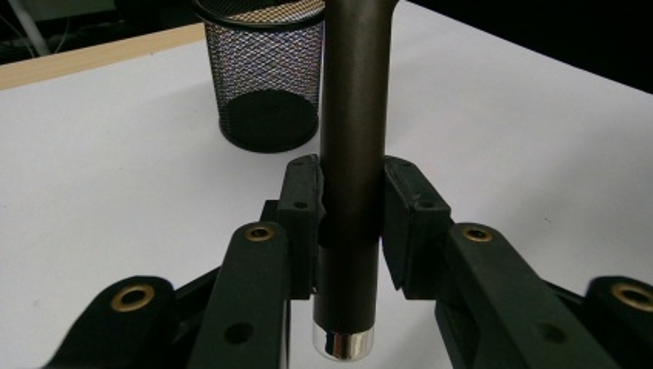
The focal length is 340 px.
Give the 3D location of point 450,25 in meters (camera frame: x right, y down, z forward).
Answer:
(0.179, -0.231, 0.480)

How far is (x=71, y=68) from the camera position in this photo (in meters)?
0.357

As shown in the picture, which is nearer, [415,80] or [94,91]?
[94,91]

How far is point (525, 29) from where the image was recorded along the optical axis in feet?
1.872

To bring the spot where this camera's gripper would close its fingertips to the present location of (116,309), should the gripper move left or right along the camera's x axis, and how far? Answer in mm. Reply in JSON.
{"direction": "left", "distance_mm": 45}

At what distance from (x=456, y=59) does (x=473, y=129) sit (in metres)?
0.143

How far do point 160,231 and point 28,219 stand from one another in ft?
0.267

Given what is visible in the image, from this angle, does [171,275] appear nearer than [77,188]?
Yes

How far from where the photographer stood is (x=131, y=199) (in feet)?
0.721

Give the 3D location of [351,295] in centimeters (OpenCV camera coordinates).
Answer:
(0.6, 2.9, 8.6)

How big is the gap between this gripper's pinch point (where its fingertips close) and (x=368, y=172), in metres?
0.027

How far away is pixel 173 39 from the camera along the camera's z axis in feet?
1.380

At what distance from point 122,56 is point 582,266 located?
0.477m

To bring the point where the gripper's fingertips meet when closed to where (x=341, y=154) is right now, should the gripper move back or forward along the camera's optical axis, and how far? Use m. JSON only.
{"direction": "back", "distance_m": 0.029}

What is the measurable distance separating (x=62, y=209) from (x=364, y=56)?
0.223 meters

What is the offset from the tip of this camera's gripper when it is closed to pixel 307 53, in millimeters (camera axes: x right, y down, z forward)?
(-22, -87, 103)

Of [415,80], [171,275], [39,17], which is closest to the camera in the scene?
[171,275]

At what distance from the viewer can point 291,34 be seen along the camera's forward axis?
19.7 centimetres

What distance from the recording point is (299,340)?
0.547 feet

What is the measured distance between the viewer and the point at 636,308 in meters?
0.057

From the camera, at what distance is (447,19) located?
49.6 centimetres

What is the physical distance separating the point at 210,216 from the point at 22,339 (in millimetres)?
104

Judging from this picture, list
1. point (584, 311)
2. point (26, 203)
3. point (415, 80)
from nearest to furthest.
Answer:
point (584, 311)
point (26, 203)
point (415, 80)

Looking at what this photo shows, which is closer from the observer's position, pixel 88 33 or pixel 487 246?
pixel 487 246

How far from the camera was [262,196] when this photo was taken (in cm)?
23.0

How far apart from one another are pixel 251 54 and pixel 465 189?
0.178 m

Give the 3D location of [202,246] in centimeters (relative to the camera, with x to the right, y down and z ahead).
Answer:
(-7.4, 3.7, 19.9)
